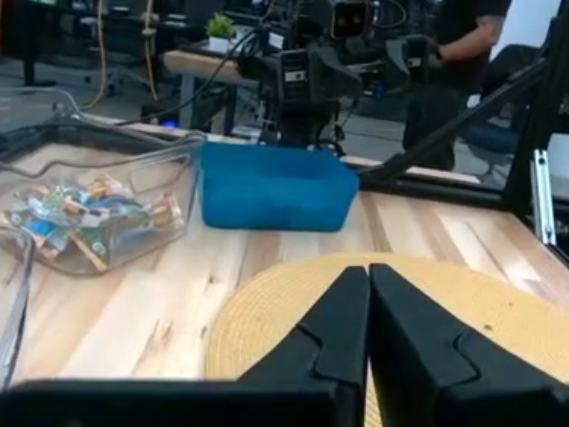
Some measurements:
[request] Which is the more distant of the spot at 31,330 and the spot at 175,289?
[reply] spot at 175,289
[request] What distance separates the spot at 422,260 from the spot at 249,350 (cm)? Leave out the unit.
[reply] 26.2
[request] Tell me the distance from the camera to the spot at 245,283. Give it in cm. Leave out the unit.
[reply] 45.9
